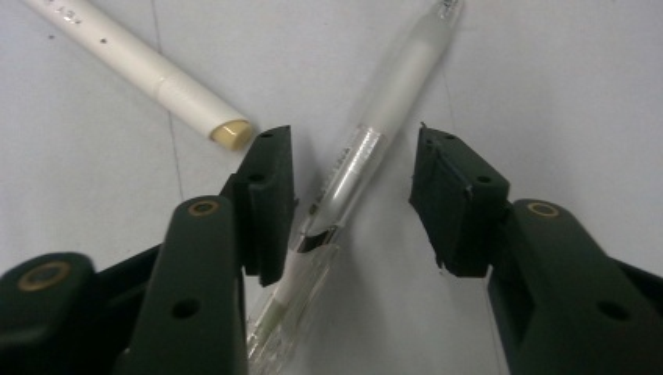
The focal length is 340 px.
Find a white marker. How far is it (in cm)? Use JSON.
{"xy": [141, 71], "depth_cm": 10.7}
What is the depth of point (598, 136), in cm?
10.4
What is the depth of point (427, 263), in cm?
10.6
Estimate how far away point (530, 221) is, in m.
0.067
